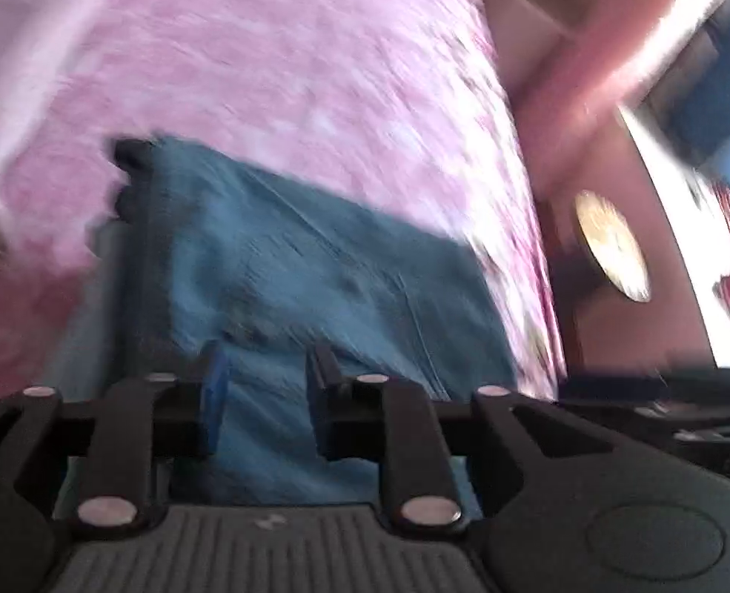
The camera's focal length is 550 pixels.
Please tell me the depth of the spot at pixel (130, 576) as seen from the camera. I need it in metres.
0.051 m

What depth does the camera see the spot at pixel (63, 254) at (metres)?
0.461 m

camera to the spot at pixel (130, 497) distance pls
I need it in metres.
0.064 m

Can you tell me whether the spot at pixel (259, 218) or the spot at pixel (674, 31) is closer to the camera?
the spot at pixel (259, 218)

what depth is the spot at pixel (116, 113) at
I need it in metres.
0.571 m

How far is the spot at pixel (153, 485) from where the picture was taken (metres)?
0.069 m

